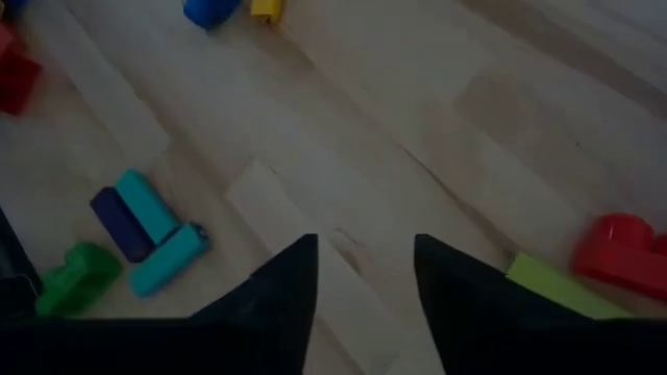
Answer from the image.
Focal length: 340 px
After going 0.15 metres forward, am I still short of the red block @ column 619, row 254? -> No.
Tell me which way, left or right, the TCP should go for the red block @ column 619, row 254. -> right
